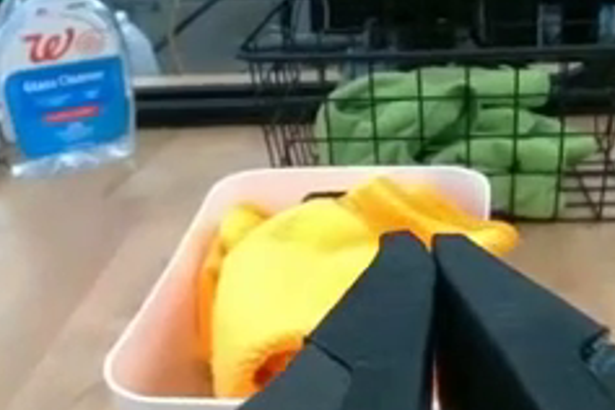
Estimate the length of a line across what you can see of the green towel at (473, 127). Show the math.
Real span ≈ 16.9 cm
Edge pixels: (339, 89), (584, 159)
Apparent span = √((584 − 339)² + (159 − 89)²) = 255 px
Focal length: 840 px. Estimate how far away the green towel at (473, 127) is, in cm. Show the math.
Depth = focal length × real span / apparent span = 840 × 16.9 / 255 = 55.7 cm
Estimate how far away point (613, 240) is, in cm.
52.2
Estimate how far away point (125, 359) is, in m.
0.290
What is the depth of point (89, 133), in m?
0.686
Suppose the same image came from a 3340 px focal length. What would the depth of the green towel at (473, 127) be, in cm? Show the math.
Depth = focal length × real span / apparent span = 3340 × 16.9 / 255 = 221.4 cm
